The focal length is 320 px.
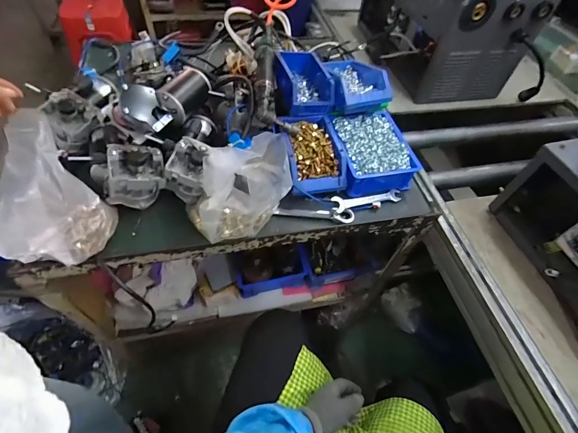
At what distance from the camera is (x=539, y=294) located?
0.576m

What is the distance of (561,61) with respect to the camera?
1149 millimetres

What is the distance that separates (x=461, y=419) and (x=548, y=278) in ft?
2.289

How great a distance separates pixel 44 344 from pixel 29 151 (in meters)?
0.996

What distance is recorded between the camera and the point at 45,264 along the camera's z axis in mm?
519

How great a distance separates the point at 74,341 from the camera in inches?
45.29

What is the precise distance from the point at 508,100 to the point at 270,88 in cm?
75.0

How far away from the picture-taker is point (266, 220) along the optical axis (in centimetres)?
60.8

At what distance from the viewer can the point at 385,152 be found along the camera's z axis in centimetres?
66.7

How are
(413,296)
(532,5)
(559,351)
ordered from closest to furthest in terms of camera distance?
(559,351) → (532,5) → (413,296)

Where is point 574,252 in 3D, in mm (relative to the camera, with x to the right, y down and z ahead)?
(522, 66, 584)

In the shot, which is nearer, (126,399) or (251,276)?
(251,276)

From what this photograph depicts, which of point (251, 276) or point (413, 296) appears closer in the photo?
point (251, 276)

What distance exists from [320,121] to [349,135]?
0.075 m

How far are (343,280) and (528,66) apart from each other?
30.60 inches

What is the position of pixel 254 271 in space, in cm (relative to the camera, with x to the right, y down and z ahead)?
(-9.8, 15.3, 89.4)

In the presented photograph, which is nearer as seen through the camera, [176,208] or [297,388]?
[297,388]

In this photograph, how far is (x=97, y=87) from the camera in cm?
72.1

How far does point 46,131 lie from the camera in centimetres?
45.1

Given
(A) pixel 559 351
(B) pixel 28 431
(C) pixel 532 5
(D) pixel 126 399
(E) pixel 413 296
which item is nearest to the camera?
(B) pixel 28 431

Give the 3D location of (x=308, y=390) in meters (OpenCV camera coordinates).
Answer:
(0.035, 0.312, 0.569)

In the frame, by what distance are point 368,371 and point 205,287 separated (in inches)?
27.08

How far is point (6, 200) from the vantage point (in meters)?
0.384
